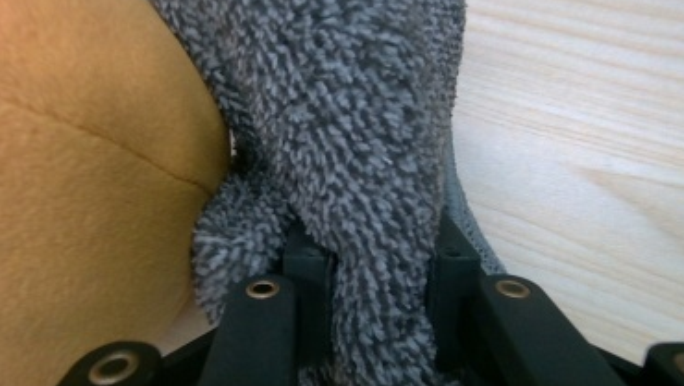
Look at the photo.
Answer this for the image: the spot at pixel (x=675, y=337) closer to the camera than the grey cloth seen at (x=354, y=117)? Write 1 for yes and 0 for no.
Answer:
0
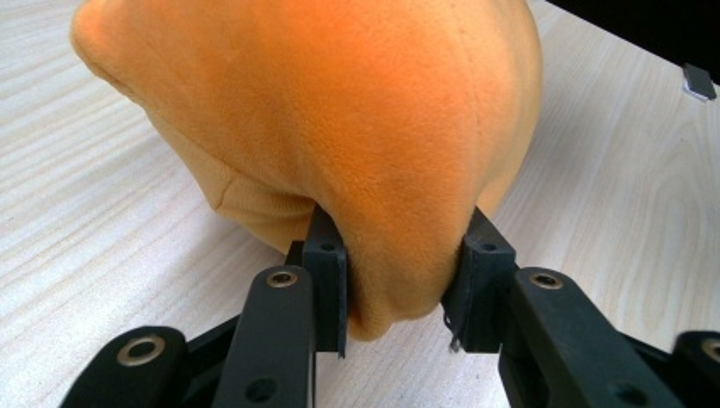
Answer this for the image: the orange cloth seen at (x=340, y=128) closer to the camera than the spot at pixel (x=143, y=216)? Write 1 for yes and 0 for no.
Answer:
1
